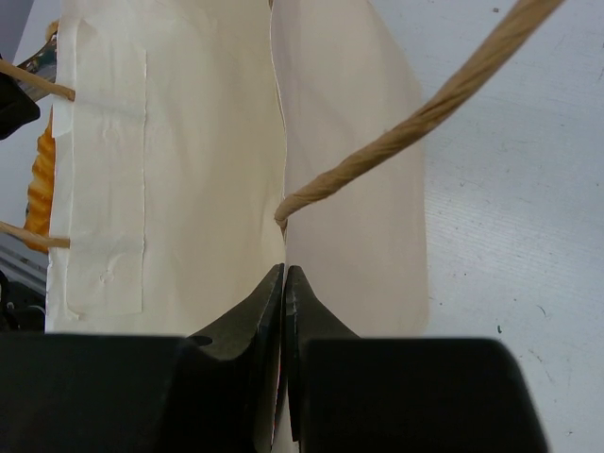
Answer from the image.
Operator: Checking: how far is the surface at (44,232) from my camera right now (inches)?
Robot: 19.7
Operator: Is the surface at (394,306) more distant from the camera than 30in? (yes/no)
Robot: no
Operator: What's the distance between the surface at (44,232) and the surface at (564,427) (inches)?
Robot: 25.8
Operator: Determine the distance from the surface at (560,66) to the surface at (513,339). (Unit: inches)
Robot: 11.4
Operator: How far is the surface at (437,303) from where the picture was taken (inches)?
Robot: 15.8
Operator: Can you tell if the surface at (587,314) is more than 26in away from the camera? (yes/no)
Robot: no
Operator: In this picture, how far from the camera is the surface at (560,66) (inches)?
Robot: 15.1
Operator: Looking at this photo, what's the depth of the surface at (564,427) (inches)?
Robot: 14.2
